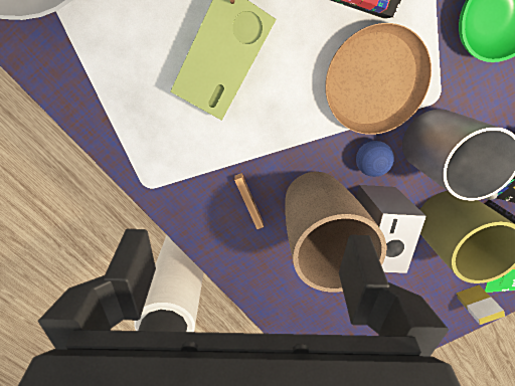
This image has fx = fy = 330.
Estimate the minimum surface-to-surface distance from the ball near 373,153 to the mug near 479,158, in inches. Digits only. 0.8
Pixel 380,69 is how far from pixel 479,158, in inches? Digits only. 6.0
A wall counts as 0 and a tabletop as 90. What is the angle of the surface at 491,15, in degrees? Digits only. 90
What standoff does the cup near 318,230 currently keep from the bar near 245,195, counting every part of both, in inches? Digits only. 1.4
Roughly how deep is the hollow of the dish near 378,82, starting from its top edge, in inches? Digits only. 0.7
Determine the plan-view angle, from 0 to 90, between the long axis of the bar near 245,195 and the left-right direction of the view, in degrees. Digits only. 69
